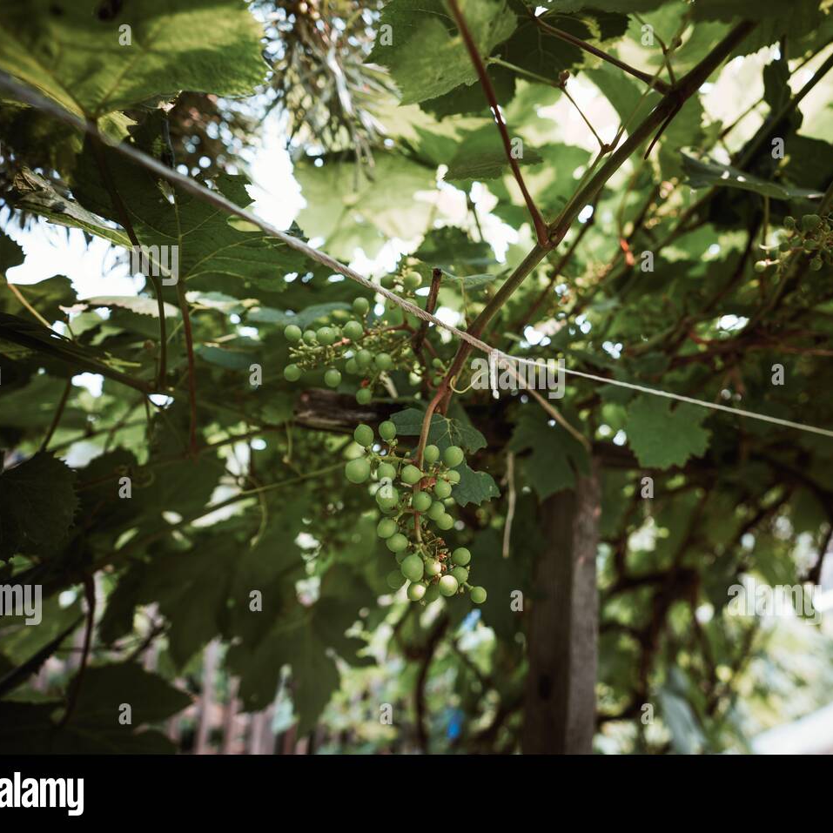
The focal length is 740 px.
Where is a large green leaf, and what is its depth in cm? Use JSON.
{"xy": [739, 180], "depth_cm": 67.5}
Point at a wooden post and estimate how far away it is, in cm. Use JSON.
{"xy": [563, 626], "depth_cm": 99.5}
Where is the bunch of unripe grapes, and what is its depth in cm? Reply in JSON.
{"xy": [413, 513], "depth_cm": 55.2}
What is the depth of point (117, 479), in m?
0.855
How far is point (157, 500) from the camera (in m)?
0.918
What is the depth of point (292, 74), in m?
0.964
